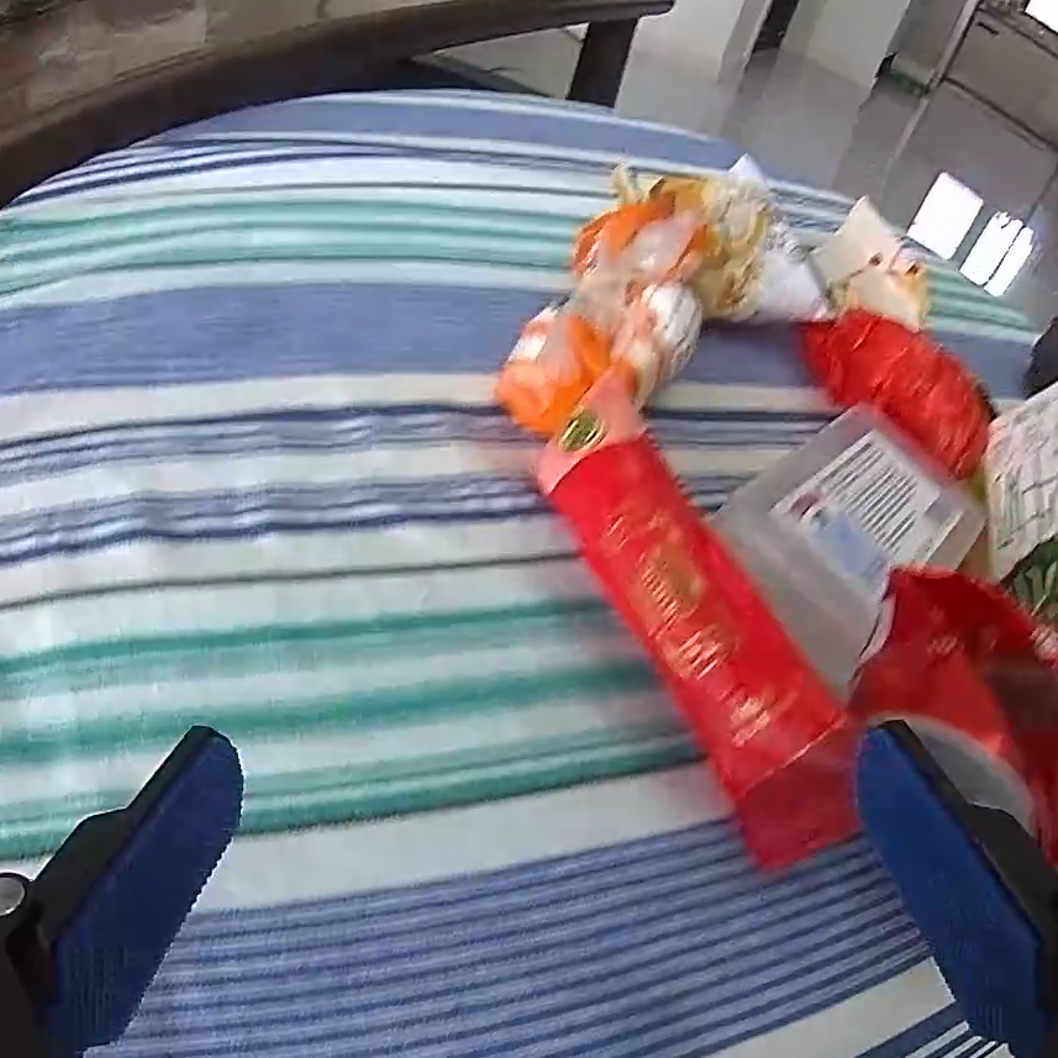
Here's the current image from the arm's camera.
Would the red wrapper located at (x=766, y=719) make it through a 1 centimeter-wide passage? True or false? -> False.
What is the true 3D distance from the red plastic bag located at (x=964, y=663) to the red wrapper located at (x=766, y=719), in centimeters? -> 4.3
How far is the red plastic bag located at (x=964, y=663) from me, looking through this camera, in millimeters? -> 135
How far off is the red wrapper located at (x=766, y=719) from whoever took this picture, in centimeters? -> 14.9
